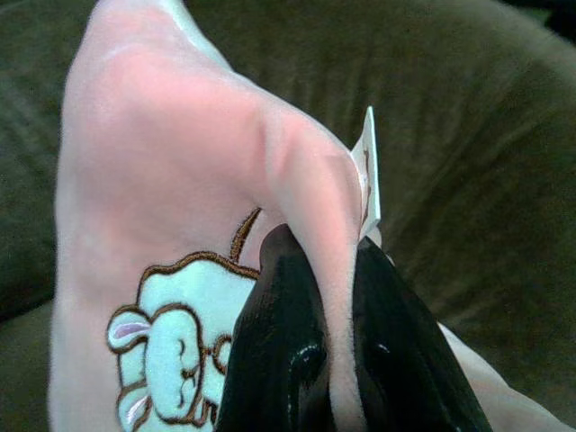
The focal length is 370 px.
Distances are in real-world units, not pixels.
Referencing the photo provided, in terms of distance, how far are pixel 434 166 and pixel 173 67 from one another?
0.33 metres

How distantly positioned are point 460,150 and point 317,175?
34.1 cm

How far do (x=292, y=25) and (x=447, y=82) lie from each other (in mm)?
174

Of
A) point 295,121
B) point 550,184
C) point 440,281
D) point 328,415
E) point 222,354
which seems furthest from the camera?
point 440,281

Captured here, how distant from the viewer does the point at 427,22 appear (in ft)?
1.20

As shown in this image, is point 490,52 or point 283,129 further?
point 490,52

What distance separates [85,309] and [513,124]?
1.216 feet

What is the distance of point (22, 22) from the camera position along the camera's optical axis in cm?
37.2

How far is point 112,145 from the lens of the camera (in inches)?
5.11

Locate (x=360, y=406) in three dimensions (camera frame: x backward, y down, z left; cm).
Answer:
(-6.1, 3.2, -1.2)

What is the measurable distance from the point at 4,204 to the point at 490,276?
0.52m

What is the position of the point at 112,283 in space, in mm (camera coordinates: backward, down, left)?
(-146, 28, 72)

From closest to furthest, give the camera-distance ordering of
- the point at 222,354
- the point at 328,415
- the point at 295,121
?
the point at 328,415, the point at 295,121, the point at 222,354

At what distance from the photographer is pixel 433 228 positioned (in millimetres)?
394

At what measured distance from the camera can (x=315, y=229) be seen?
7.0cm

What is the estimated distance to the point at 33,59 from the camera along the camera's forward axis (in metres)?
0.38

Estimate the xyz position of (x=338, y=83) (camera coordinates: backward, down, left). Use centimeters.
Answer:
(-39.6, -14.1, -5.4)

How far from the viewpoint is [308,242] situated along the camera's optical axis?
70 mm

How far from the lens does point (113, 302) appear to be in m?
0.14

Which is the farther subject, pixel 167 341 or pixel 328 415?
pixel 167 341

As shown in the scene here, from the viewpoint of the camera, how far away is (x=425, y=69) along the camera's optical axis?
1.215ft

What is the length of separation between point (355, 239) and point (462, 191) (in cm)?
34.2

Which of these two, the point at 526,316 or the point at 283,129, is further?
the point at 526,316
